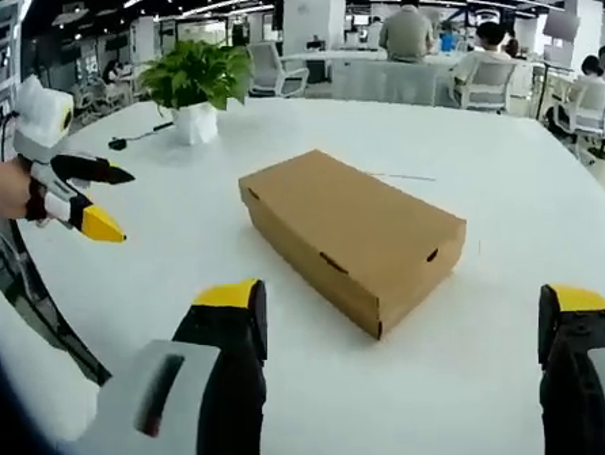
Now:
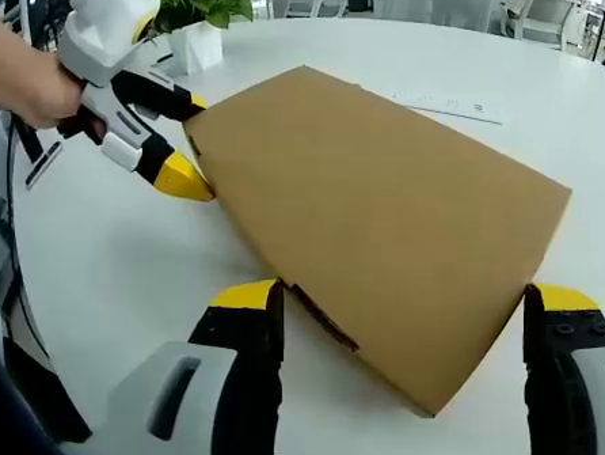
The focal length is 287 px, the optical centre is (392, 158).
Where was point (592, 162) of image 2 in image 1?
[506, 197]
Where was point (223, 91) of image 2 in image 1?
[229, 163]
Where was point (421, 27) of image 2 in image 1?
[377, 106]
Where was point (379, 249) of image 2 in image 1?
[370, 233]
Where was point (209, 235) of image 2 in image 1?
[252, 258]
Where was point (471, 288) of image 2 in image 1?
[411, 244]
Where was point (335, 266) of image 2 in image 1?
[353, 241]
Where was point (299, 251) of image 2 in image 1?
[335, 238]
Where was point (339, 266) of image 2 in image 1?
[354, 241]
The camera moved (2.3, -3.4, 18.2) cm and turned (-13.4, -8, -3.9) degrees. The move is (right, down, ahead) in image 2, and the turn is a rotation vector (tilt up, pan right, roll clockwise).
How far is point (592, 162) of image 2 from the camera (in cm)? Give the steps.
Match in image 1: (506, 197)
Lens distortion: too large to triangulate
Estimated depth ≈ 33.8 cm
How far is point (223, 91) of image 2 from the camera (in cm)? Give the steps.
Match in image 1: (229, 163)
Lens distortion: too large to triangulate
Estimated depth ≈ 48.1 cm
